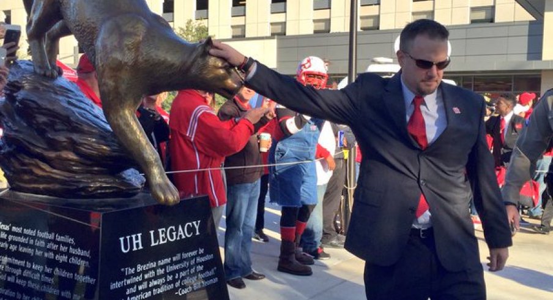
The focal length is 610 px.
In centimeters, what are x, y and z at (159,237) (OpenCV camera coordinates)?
(-56, 42, 295)

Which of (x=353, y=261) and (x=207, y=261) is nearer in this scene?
(x=207, y=261)

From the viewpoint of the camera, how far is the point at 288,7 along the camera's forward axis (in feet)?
99.8

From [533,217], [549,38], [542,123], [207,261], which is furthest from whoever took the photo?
[549,38]

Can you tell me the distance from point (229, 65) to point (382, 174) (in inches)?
34.9

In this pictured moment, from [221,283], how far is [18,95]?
140 centimetres

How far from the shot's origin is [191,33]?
22.3m

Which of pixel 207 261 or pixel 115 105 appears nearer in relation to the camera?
pixel 115 105

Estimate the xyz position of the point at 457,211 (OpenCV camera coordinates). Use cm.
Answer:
(85, 29, 288)

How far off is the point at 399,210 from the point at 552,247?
5.63 metres

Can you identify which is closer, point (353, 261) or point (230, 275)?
point (230, 275)

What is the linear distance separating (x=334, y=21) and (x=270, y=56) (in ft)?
11.4

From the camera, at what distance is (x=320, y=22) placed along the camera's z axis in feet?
98.6

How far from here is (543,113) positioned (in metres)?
3.80

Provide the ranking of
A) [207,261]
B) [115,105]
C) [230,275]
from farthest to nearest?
[230,275], [207,261], [115,105]

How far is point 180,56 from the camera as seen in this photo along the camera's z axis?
264cm

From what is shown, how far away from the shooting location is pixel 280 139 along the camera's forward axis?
231 inches

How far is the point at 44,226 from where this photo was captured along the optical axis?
284 centimetres

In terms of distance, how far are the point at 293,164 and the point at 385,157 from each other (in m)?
2.85

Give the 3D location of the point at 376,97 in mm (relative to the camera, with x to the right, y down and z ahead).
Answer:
(484, -253, 2969)

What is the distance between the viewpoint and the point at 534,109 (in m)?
3.92

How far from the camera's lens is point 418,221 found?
290 cm

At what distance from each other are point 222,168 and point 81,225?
1839mm
